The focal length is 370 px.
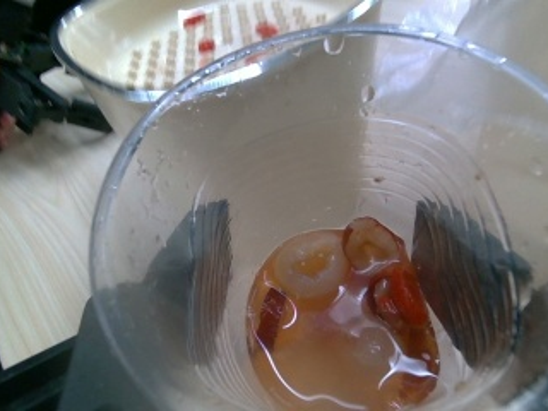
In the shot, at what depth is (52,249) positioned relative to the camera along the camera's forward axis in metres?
0.281

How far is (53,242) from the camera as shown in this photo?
28.6 cm

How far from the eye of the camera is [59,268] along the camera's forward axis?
26.8 cm

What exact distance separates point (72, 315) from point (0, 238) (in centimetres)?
11.2

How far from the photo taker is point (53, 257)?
276mm

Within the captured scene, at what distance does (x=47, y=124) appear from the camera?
0.396 meters

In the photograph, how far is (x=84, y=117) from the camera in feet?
1.097

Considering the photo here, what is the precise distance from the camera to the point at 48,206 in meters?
0.313

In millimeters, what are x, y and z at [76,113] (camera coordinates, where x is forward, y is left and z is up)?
(328, 171, 80)

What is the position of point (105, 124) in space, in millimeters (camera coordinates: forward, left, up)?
(346, 154, 75)

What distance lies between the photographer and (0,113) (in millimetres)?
347
